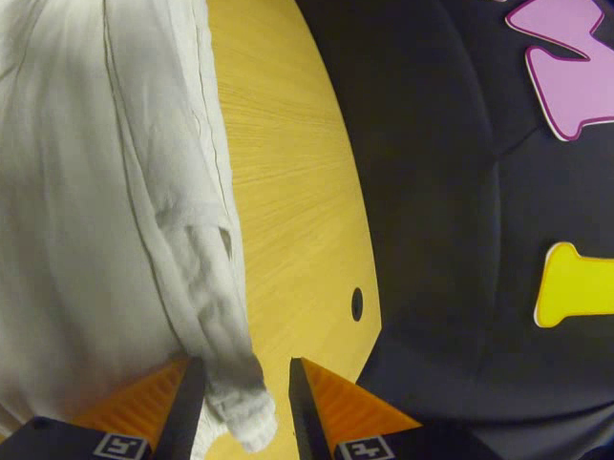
the spot at pixel (333, 387) camera distance: 11 centimeters
table position in the image: (286, 166)
sensor-to-spot at pixel (361, 177) distance: 53 centimeters
